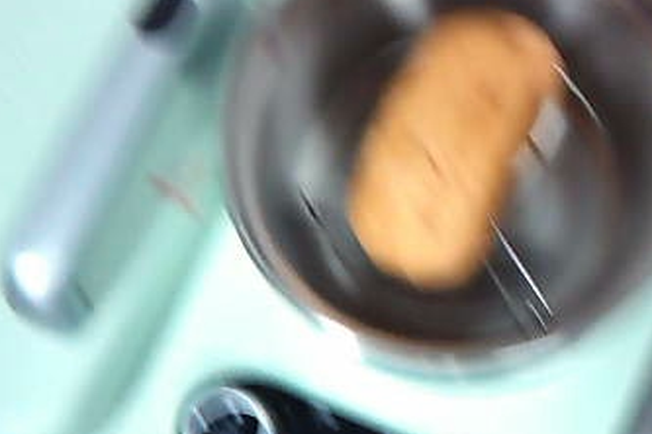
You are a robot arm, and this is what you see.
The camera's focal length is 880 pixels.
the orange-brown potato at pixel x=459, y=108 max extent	91 mm.
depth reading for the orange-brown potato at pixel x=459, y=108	271 mm.
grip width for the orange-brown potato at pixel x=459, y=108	47 mm.
